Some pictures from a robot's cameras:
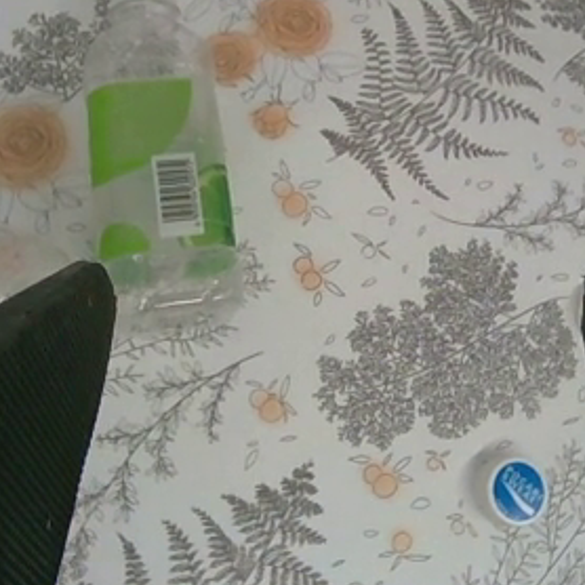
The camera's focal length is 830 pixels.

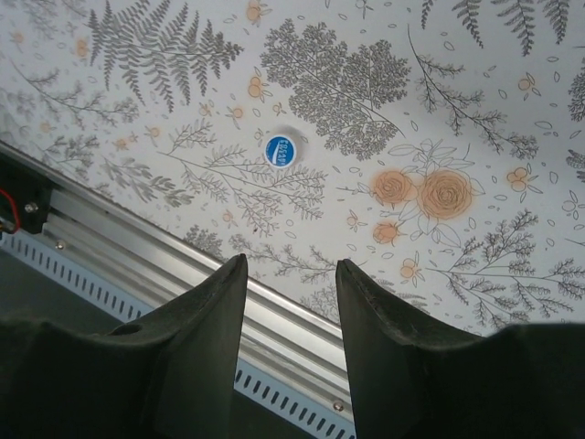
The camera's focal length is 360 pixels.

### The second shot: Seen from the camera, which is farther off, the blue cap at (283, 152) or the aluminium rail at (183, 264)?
The aluminium rail

